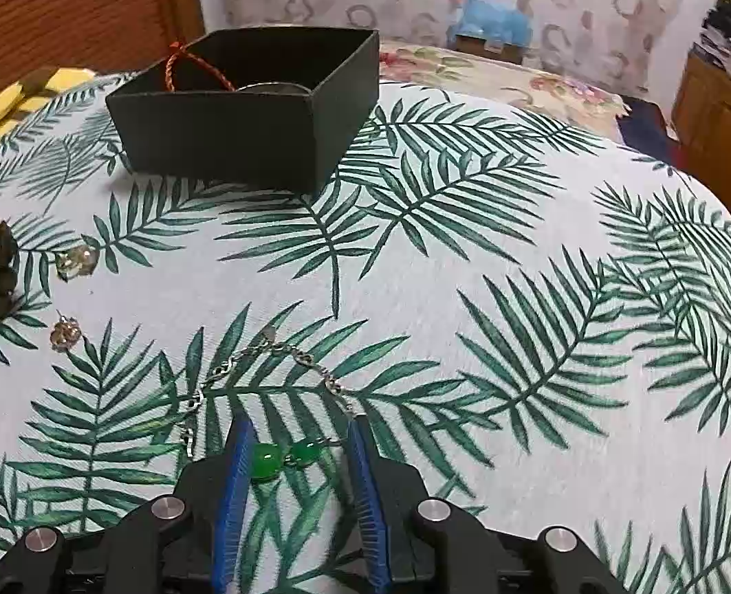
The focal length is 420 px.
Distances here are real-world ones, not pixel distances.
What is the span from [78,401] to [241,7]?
7.861ft

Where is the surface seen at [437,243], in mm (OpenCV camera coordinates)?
(33, -24, 191)

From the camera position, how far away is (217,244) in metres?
0.188

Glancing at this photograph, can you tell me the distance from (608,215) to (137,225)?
261mm

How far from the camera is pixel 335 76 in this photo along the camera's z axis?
7.40 inches

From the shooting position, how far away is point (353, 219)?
200 millimetres

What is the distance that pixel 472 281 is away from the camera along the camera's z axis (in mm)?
177

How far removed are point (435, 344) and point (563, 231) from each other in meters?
0.104

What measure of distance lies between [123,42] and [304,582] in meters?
1.343

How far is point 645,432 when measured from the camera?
13.4 cm

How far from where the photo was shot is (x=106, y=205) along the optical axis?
211 mm

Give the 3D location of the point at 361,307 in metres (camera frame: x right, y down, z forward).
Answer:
(-0.002, 0.004, 0.166)

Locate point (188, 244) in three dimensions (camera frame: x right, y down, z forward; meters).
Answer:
(-0.083, -0.026, 0.188)

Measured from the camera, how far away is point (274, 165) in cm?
20.2

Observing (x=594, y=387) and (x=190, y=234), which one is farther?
(x=190, y=234)

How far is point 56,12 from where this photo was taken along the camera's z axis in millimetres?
654

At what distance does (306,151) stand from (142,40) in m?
1.249

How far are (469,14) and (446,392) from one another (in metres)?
2.037

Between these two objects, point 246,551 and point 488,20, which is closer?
point 246,551

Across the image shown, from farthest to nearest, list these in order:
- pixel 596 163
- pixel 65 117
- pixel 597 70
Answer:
pixel 597 70 → pixel 65 117 → pixel 596 163

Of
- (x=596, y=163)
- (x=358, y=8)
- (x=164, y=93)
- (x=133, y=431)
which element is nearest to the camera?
(x=133, y=431)

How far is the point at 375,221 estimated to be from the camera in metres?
0.200

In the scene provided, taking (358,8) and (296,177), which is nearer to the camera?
(296,177)
